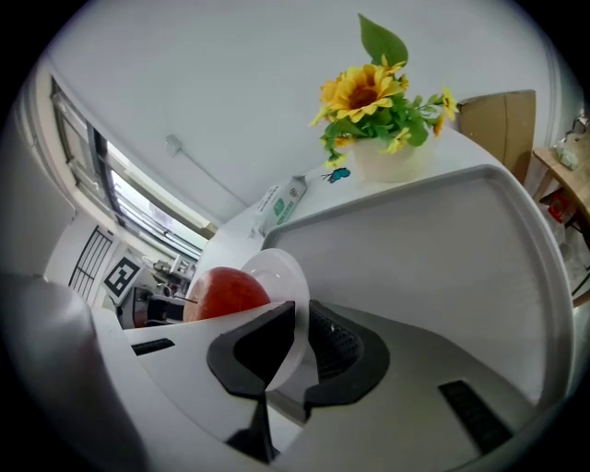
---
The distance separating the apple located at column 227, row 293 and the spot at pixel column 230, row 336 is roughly 0.061 m.
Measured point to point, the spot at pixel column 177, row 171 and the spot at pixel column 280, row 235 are 0.811 m apart.
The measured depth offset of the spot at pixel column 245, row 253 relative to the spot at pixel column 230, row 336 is 0.334 m.
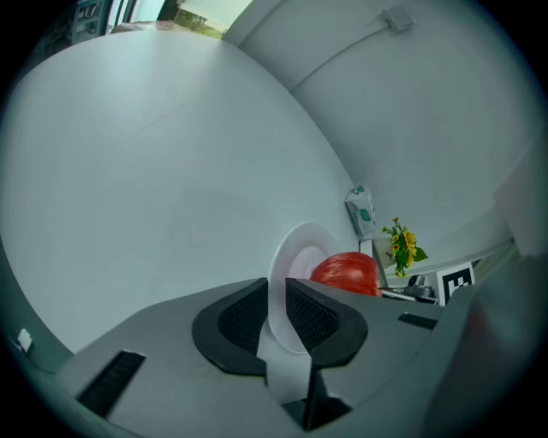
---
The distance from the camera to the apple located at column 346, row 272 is 0.114 m.
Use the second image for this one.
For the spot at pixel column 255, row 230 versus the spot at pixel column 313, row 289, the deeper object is the spot at pixel column 255, row 230.
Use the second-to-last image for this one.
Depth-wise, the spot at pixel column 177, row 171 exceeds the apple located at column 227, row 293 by 0.484 m.
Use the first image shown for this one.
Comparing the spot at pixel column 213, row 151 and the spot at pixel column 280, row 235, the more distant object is the spot at pixel column 213, row 151.
